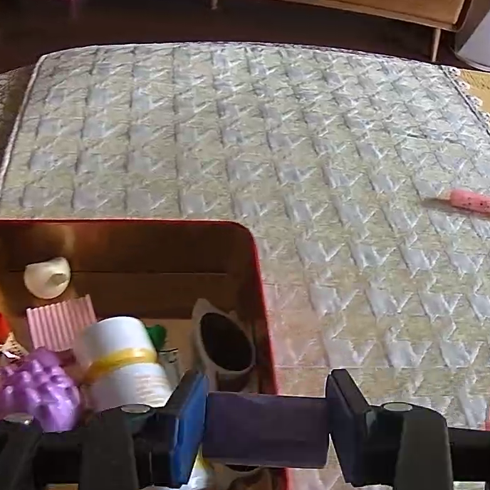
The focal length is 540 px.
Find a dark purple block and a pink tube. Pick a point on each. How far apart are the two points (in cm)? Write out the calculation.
Dark purple block: pixel (267, 428), depth ≈ 13.0 cm
Pink tube: pixel (473, 204), depth ≈ 46.4 cm
Difference in the image plane ≈ 21.1 cm
Depth difference = 46.4 - 13.0 = 33.4 cm
Total distance = √(difference in the image plane² + depth difference²) = √(21.1² + 33.4²) = 39.5 cm
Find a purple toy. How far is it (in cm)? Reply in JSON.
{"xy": [35, 397], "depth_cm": 24.3}
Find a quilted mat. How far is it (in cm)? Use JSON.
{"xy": [271, 152], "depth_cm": 47.8}
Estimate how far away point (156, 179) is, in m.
0.435
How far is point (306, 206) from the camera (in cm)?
44.1
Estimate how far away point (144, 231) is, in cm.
32.4
